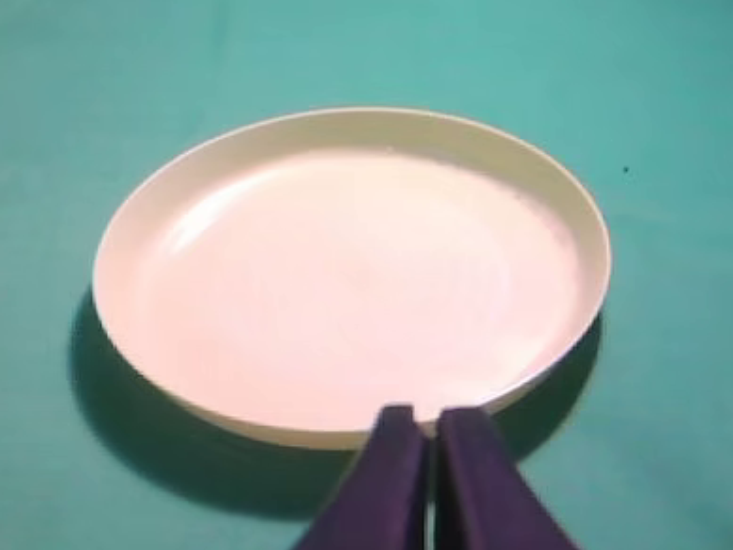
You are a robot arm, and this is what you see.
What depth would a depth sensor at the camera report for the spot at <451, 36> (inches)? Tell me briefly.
It's about 19.6 inches away.
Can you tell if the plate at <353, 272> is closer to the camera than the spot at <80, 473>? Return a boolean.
False
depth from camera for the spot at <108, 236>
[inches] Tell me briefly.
Its depth is about 13.5 inches.
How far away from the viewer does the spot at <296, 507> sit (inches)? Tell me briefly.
The depth is 11.2 inches.
